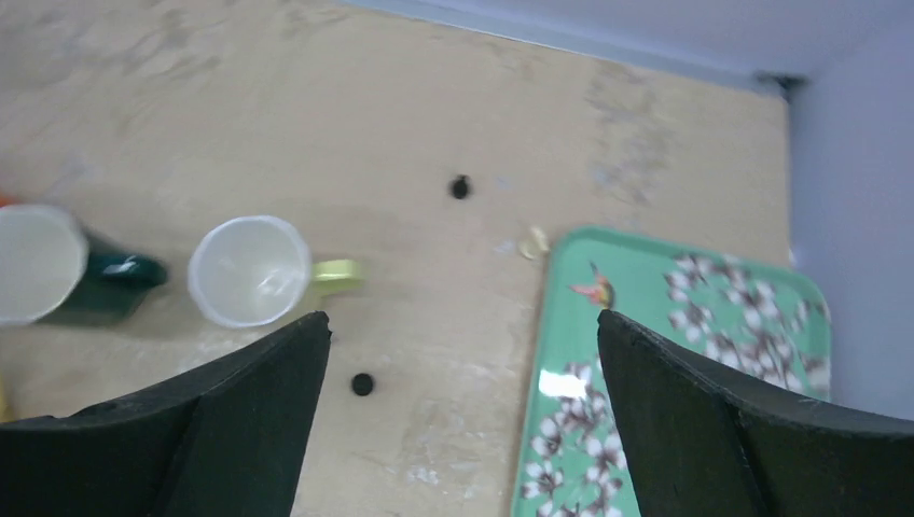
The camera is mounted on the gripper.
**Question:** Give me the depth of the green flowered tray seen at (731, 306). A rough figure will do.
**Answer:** 495 millimeters

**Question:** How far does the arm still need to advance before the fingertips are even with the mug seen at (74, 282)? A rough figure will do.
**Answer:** 97 millimeters

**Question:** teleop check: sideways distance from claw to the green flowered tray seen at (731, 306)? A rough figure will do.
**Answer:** Right 285 millimeters

